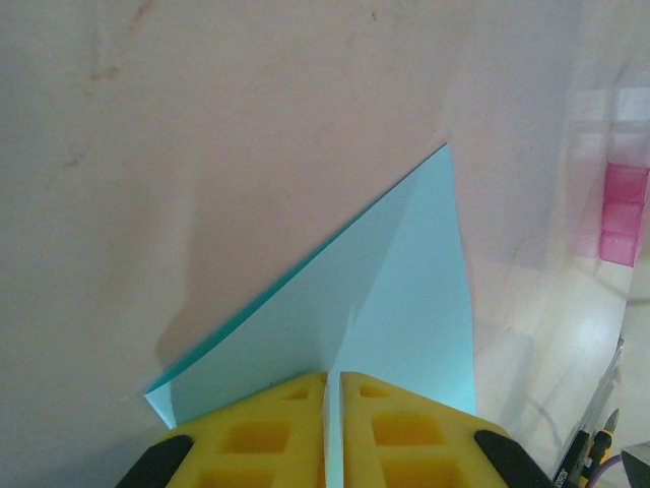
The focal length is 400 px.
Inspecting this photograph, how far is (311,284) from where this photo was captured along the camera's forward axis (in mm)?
86

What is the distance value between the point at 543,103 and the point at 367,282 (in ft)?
0.39

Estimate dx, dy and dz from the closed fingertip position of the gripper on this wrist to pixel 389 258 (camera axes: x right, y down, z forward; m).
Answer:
(0.015, -0.031, 0.012)

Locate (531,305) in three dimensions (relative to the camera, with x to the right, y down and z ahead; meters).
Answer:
(0.108, 0.032, 0.208)

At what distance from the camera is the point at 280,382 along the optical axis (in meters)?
0.09

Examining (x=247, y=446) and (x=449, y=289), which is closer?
(x=247, y=446)

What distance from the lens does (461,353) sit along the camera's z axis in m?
0.15

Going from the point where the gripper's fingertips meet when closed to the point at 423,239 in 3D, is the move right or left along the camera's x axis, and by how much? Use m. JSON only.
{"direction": "right", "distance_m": 0.026}

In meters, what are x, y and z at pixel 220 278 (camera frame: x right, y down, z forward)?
(-0.018, 0.006, 0.070)

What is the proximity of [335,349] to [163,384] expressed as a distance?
0.140ft

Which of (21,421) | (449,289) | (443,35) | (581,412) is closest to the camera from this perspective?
(21,421)

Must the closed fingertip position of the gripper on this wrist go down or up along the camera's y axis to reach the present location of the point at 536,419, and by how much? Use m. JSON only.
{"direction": "down", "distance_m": 0.088}

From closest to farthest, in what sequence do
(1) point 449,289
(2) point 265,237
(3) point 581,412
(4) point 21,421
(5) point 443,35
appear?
(4) point 21,421 < (2) point 265,237 < (5) point 443,35 < (1) point 449,289 < (3) point 581,412

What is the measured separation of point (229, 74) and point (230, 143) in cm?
1.1

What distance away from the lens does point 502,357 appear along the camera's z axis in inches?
7.52

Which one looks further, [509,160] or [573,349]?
[573,349]

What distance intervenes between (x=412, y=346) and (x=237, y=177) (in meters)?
0.08

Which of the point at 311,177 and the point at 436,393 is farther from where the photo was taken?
the point at 436,393

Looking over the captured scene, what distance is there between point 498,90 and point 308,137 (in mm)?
85

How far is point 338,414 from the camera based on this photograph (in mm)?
71

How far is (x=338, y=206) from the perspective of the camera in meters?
0.09

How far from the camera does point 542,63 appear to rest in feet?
0.50

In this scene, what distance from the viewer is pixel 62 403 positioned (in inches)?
2.18

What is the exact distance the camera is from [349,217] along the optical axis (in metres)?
0.09

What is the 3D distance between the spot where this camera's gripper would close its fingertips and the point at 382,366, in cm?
2.5

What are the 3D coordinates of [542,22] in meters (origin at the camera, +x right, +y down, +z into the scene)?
(0.079, -0.081, 0.145)

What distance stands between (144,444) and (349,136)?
0.227 feet
